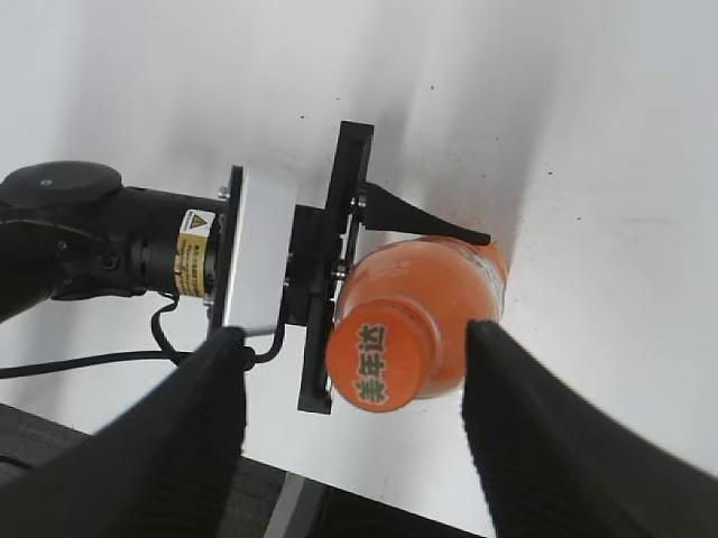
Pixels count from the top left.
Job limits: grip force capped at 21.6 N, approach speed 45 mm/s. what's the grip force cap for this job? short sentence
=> The grip force is capped at 21.6 N.
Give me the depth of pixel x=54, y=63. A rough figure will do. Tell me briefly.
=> Depth: 0.46 metres.
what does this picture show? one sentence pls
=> A close view from above of a black robot gripper reaching in from the left next to an orange bottle on a pale surface.
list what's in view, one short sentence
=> An orange bottle with its cap, a black robot arm with a gripper and cables, a pale surface, and dark blurry gripper fingers at the bottom edge.
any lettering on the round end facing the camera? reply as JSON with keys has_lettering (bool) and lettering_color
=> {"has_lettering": true, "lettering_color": "black"}
